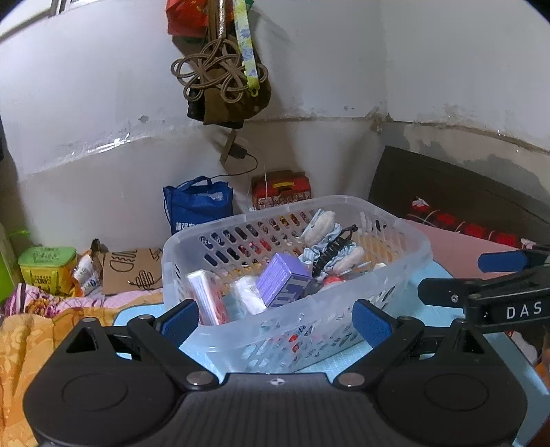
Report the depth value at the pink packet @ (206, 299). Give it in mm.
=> 277
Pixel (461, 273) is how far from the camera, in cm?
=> 66.8
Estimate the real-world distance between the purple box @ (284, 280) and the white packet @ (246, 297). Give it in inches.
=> 2.6
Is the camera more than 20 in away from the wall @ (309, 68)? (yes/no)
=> yes
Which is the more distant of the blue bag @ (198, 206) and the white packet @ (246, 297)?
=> blue bag
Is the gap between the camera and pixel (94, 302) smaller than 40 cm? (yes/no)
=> no
